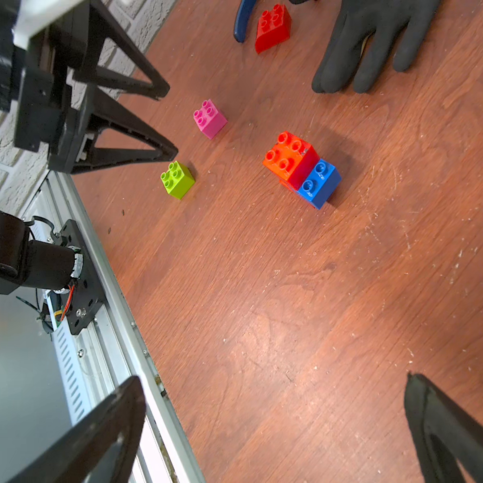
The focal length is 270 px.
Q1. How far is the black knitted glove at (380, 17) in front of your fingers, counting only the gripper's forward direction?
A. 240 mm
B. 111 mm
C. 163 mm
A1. A

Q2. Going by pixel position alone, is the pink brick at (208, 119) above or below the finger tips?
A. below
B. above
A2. B

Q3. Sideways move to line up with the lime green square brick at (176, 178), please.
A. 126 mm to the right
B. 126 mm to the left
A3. B

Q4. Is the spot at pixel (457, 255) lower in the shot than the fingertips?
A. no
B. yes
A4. A

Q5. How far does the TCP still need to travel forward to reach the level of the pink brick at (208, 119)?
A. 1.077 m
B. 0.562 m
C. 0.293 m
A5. C

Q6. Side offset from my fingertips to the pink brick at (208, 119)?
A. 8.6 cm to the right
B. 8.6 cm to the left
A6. B

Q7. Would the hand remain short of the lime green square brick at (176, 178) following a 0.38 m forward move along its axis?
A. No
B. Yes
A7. A

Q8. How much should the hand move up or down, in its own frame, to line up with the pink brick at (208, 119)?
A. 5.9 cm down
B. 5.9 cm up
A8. B

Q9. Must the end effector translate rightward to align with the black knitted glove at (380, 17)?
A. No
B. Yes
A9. B

